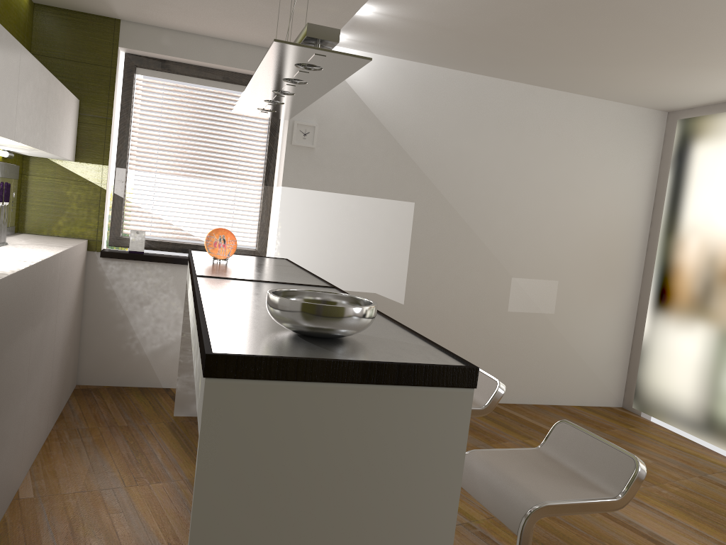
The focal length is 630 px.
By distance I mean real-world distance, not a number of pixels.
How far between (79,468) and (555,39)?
3.78 m

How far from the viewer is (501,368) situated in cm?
552

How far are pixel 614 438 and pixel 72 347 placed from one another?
4086mm

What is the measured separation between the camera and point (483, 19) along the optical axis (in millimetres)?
3822

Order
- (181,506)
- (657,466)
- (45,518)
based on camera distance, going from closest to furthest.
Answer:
1. (45,518)
2. (181,506)
3. (657,466)

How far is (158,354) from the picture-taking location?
4.81 metres

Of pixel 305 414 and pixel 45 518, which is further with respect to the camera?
pixel 45 518

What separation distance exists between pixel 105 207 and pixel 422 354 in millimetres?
3644

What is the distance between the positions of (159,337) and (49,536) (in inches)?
89.3

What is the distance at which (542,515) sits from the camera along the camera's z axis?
175cm

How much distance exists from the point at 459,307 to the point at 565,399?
4.60 feet

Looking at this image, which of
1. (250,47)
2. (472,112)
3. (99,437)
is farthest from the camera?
(472,112)

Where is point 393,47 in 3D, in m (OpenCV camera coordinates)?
(0.22, -1.67, 4.68)

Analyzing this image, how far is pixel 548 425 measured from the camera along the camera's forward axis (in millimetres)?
5065

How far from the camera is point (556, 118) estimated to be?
540cm

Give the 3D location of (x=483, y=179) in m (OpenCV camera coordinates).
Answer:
(1.01, -0.78, 5.27)

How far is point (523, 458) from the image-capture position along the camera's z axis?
6.86 ft

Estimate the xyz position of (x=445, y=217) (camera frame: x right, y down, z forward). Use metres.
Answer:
(0.69, -0.46, 5.22)

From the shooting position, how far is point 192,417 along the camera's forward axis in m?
4.26

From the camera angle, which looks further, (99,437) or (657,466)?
(657,466)

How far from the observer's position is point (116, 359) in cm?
473

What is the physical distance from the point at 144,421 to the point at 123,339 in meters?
0.88

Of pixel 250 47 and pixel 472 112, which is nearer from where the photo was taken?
pixel 250 47
